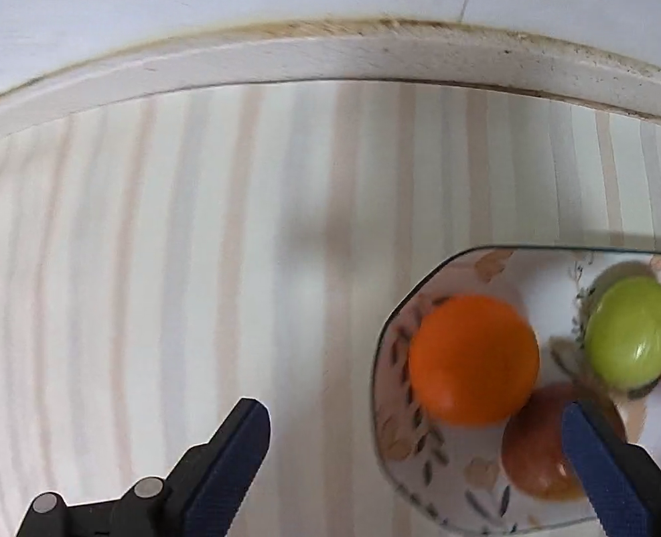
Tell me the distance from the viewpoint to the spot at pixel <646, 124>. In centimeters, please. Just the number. 22.3
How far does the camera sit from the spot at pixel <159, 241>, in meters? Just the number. 0.243
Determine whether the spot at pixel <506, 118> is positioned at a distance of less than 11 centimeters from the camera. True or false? False.
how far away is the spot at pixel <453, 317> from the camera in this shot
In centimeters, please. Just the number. 16.7
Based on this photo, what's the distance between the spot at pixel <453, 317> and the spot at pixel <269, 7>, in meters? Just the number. 0.193
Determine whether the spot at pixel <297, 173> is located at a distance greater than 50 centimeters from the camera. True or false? False.
